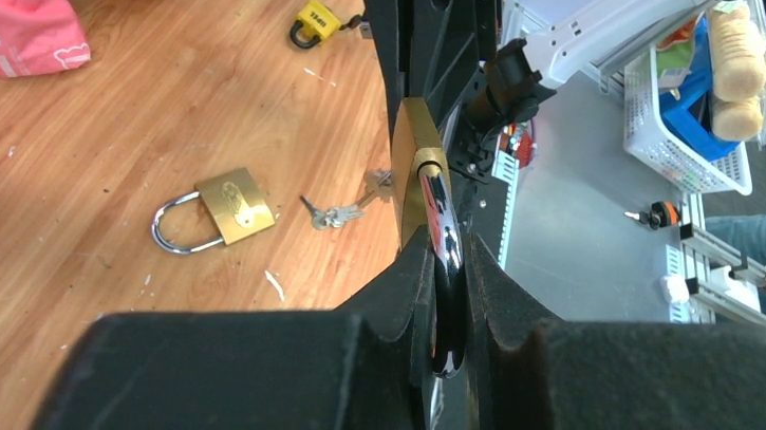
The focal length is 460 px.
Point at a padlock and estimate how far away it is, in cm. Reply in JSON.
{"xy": [230, 194], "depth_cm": 44.5}
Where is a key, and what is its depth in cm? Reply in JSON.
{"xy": [320, 216], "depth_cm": 49.7}
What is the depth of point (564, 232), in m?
0.688
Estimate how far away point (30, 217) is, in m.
0.367
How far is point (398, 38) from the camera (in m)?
0.200
